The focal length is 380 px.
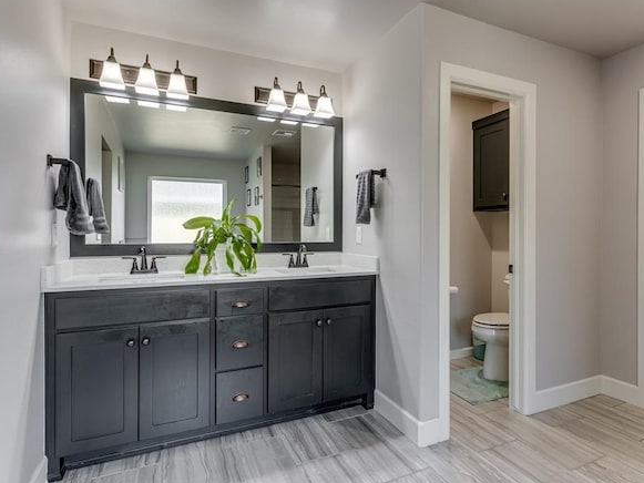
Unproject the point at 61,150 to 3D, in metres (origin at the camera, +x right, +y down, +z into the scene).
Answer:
(-1.45, -0.51, 2.11)

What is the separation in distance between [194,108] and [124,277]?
1214 millimetres

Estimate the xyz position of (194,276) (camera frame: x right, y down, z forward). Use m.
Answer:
(-0.77, 0.21, 2.29)

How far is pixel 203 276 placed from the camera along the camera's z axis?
7.53 feet

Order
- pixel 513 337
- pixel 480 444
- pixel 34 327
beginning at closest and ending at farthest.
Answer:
1. pixel 34 327
2. pixel 480 444
3. pixel 513 337

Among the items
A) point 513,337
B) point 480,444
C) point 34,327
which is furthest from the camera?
point 513,337

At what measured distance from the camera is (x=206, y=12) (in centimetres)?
217

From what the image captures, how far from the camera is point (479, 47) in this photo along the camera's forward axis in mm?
2251

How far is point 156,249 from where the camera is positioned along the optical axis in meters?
2.50

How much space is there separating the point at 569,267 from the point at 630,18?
62.3 inches

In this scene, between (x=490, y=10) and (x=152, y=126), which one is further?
(x=152, y=126)

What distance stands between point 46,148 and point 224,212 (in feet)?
3.46

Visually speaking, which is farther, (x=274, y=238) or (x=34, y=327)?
(x=274, y=238)

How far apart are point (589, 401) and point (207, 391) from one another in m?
2.62

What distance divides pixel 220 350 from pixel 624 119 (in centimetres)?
315

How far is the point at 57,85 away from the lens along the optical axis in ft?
6.63

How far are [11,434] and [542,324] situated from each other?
9.41 ft

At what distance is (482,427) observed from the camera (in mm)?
2308

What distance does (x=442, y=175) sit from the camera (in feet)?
7.02

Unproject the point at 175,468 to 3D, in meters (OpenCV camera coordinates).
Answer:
(-0.74, 1.15, 1.94)

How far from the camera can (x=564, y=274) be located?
2.61 metres

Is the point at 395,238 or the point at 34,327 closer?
the point at 34,327

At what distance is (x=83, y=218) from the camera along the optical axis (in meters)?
1.98
